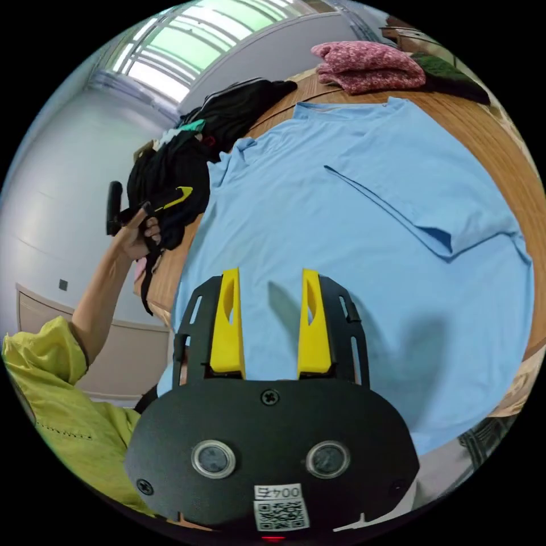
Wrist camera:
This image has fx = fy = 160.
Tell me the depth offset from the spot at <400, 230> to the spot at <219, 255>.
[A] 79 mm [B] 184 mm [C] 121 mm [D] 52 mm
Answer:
B
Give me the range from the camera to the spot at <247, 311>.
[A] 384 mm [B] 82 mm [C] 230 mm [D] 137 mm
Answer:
C
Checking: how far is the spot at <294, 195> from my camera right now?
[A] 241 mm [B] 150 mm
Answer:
A
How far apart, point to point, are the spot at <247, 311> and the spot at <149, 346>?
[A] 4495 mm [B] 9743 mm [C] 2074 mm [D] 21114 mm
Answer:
C
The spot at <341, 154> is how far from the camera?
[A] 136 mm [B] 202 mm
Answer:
B
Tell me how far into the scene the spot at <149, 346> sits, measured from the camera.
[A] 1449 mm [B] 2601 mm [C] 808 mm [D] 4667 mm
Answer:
A
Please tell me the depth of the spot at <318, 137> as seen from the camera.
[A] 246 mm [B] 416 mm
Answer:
A
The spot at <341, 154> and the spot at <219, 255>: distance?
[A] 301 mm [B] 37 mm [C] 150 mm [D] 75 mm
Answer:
A
